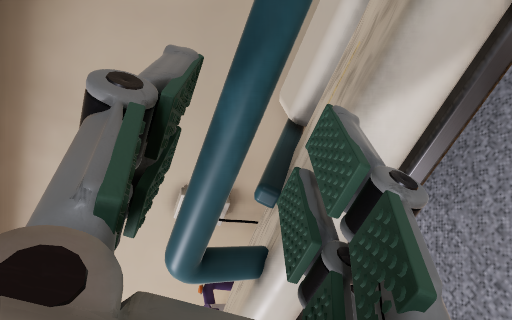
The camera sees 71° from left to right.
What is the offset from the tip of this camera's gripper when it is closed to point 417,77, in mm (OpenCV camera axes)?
(74, -34, 25)

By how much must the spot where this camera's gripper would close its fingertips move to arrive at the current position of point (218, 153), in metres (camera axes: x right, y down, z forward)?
(-0.013, -0.002, 0.036)

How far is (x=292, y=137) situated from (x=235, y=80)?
350 millimetres

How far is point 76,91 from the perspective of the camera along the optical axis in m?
0.655

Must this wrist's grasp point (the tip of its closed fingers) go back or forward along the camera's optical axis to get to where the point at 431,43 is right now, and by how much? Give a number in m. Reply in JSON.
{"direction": "forward", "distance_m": 0.019}

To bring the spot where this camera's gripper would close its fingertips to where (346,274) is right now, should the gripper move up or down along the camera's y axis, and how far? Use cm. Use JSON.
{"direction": "down", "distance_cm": 3.4}

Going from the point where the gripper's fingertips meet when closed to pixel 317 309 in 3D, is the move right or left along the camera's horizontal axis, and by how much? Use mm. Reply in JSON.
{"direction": "right", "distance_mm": 22}

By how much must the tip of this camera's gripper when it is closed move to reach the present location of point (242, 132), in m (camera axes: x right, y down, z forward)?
(-0.001, -0.011, 0.031)

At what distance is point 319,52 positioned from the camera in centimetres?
47.2

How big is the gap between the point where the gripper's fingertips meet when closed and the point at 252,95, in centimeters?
3.4

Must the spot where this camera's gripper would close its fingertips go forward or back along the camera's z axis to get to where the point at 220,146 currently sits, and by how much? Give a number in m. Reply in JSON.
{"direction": "forward", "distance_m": 0.034}

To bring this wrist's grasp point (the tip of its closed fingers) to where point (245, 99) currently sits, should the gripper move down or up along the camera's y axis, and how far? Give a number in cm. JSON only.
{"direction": "up", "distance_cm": 2.5}

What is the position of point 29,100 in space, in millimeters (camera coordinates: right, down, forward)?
(-412, -108, 648)

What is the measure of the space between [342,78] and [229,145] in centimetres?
15.7

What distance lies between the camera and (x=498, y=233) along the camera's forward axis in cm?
29.8

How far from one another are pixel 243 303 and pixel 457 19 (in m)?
0.211

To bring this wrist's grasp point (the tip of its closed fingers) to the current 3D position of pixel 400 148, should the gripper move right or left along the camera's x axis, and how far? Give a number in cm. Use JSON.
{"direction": "right", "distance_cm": 7.4}

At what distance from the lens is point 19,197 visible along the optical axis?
29.63 inches

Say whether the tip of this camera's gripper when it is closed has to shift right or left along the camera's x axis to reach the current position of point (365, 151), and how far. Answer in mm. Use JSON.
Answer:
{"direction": "right", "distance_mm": 38}

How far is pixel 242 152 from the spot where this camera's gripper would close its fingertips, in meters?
0.039
